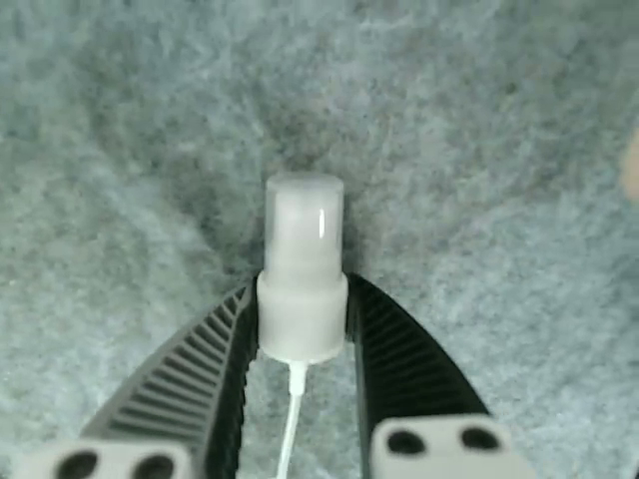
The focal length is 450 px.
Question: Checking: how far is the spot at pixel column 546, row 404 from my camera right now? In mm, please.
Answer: 143

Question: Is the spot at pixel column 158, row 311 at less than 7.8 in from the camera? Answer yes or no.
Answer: yes

